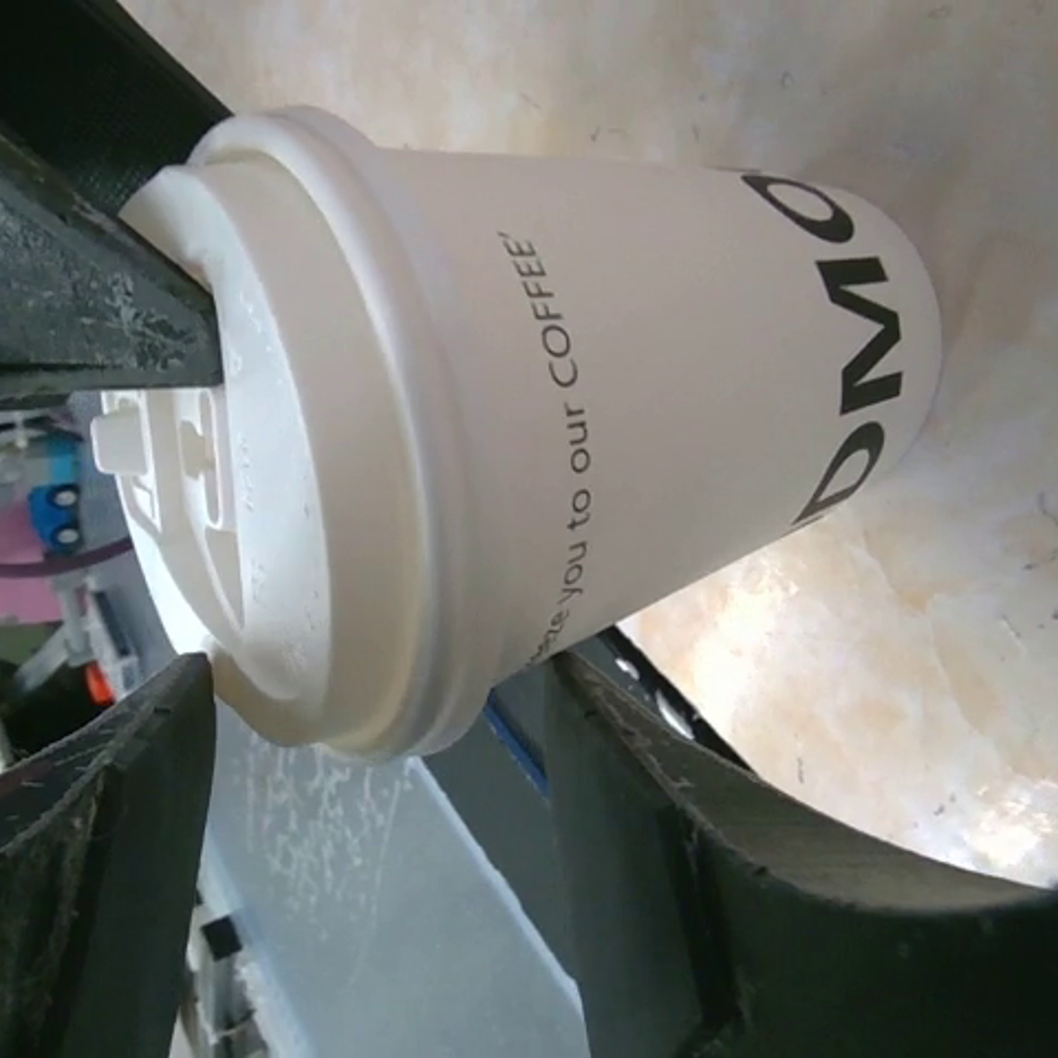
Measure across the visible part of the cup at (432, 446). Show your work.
True span ≈ 12.0 cm
Edge pixels: (106, 401), (839, 504)
Apparent span = √((839 − 106)² + (504 − 401)²) = 740 px
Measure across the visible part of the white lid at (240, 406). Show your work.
True span ≈ 7.6 cm
Edge pixels: (168, 170), (345, 750)
Apparent span = √((345 − 168)² + (750 − 170)²) = 606 px
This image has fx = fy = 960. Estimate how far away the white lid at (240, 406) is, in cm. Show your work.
Depth = focal length × true span ÷ apparent span = 960 × 7.6 ÷ 606 = 12.0 cm
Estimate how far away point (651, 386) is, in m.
0.115
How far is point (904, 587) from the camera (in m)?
0.176
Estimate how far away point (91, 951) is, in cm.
8.6
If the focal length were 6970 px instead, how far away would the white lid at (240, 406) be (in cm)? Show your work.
Depth = focal length × true span ÷ apparent span = 6970 × 7.6 ÷ 606 = 87.4 cm
